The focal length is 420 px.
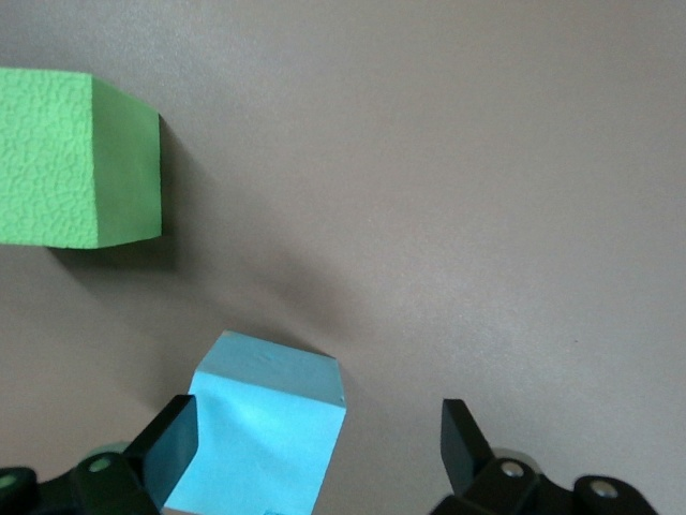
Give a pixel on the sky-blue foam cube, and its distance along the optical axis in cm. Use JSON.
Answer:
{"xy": [269, 429], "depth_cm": 16.1}

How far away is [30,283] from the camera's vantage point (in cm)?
20.2

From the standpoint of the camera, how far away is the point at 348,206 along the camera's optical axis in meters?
0.21

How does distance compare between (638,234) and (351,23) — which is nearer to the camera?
(351,23)

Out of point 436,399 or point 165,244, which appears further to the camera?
point 436,399

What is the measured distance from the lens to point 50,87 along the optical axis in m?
0.14

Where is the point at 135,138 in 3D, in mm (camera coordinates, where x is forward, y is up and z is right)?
(175, 52, -89)

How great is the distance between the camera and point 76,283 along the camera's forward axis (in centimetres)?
20.4

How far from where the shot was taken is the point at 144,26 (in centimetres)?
19.4

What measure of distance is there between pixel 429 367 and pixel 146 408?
15.1cm

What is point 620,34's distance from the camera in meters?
0.22

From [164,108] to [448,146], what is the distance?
0.467ft

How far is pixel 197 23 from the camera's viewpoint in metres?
0.20

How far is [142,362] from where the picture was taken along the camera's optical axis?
21.2 cm

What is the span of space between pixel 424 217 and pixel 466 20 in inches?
3.98

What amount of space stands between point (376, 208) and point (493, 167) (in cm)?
6.6

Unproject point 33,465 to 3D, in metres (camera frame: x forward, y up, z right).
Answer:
(0.212, -0.104, -0.160)

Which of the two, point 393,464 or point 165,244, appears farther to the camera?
point 393,464
